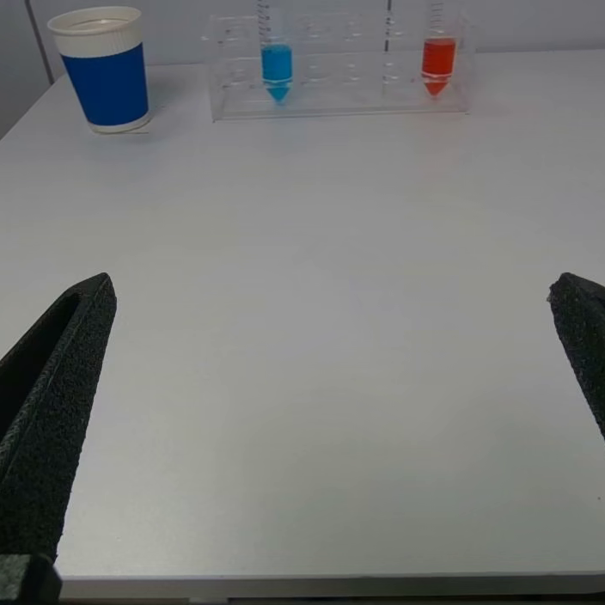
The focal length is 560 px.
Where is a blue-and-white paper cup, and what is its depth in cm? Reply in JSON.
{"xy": [97, 33], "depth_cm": 45.6}
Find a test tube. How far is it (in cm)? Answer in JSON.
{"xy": [277, 61], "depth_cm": 50.7}
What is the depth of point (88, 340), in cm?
10.4
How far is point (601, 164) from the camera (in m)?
0.439
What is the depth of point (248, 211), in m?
0.405
